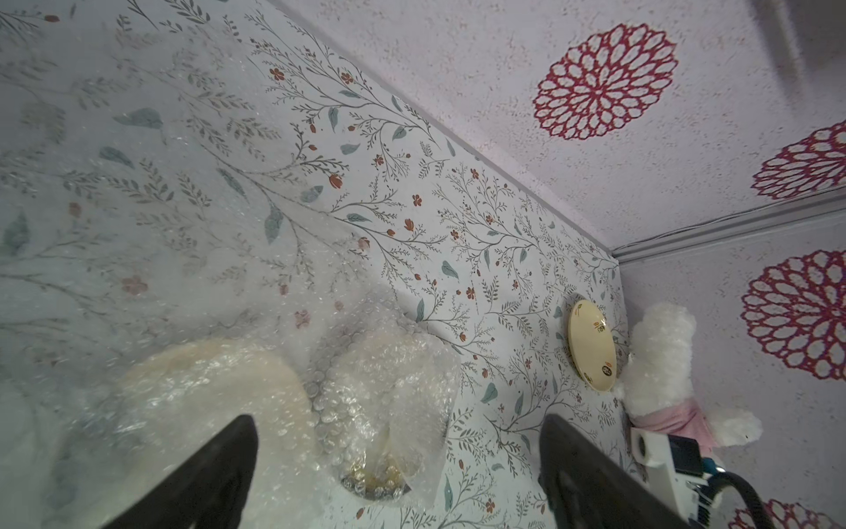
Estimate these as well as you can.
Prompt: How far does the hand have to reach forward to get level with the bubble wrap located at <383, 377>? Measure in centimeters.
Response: 15.8

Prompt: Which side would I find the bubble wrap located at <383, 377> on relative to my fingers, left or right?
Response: left

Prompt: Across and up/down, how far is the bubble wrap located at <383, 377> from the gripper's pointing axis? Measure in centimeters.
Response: 2.0 left and 14.8 down

